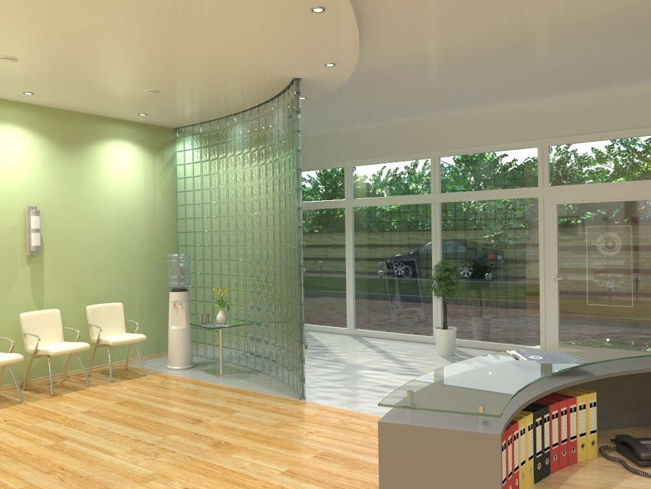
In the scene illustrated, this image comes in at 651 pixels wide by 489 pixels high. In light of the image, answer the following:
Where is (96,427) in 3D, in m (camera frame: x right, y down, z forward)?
(-2.08, 1.66, 5.29)

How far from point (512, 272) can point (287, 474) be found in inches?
208

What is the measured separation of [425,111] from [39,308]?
19.1ft

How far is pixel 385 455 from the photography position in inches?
76.4

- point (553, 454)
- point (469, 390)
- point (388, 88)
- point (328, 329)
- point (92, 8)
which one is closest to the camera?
point (469, 390)

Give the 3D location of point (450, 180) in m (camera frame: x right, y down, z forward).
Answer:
(1.92, -0.97, 8.90)

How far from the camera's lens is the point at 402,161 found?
9392 millimetres

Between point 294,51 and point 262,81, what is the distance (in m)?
1.03

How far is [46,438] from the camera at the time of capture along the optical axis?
5011mm

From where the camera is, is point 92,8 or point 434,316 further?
point 434,316

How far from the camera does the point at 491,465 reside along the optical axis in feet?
5.95

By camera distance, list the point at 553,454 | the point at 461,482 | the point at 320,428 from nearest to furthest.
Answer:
the point at 461,482, the point at 553,454, the point at 320,428

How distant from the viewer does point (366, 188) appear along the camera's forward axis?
9822 mm

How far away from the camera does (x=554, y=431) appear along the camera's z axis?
240 centimetres

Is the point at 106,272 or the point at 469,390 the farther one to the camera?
the point at 106,272

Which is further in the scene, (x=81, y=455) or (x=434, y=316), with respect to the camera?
(x=434, y=316)

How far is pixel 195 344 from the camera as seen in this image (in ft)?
27.8

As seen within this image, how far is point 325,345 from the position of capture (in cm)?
911

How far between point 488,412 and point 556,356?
98cm

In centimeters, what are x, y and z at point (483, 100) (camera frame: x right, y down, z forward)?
(212, -194, 782)

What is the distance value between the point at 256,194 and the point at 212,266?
1.45 metres

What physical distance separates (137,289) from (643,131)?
698cm

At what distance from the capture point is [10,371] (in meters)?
6.75
